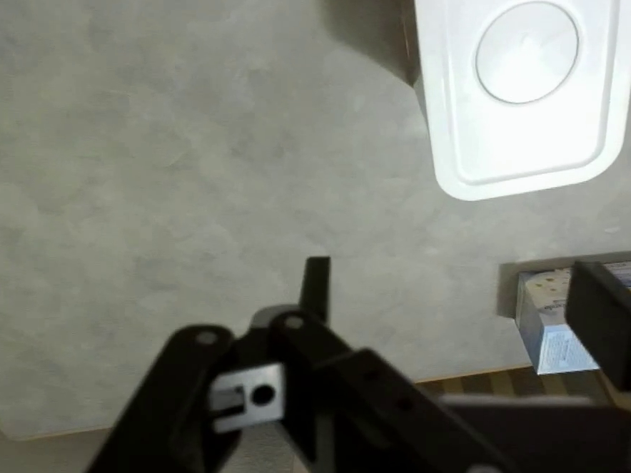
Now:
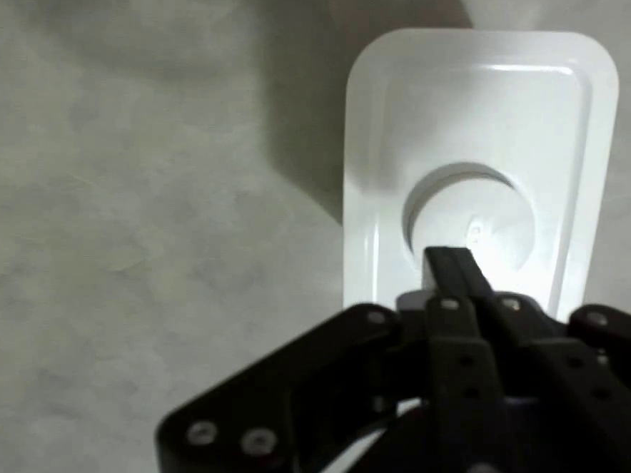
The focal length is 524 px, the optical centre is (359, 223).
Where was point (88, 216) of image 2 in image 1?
[131, 123]
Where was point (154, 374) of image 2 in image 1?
[226, 243]
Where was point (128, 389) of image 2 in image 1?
[208, 260]
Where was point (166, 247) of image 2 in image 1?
[204, 135]
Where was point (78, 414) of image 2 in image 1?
[176, 286]
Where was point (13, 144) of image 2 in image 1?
[49, 74]
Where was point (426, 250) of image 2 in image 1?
moved
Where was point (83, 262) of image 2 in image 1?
[141, 164]
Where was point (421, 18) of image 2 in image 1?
out of view
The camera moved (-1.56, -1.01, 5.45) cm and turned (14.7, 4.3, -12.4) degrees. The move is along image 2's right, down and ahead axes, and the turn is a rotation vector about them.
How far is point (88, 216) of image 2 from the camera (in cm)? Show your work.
In image 1: (131, 123)
Lens distortion: small
Corrected for the turn = (131, 123) rotated by (-14.7, -4.3, 12.4) degrees = (103, 206)
Parallax in x = 103 − 88 = 15 px
Pixels from centre = 103 − 359 = -256 px
Depth = (focal length × move right − pixels from centre × move ahead) ÷ parallax = (524 × (-1.56) − (-256) × 5.45) ÷ 15 = (-817.44 − (-1395.2)) ÷ 15 = 577.76 ÷ 15 = 38.5 cm
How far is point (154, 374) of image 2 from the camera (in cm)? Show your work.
In image 1: (226, 243)
Lens distortion: small
Corrected for the turn = (226, 243) rotated by (-14.7, -4.3, 12.4) degrees = (161, 347)
Parallax in y = 347 − 374 = -27 px
Pixels from centre = 347 − 223 = 124 px
Depth = (focal length × move down − pixels from centre × move ahead) ÷ parallax = (524 × (-1.01) − 124 × 5.45) ÷ (-27) = (-529.24 − 675.8) ÷ (-27) = -1205.04 ÷ (-27) = 44.6 cm
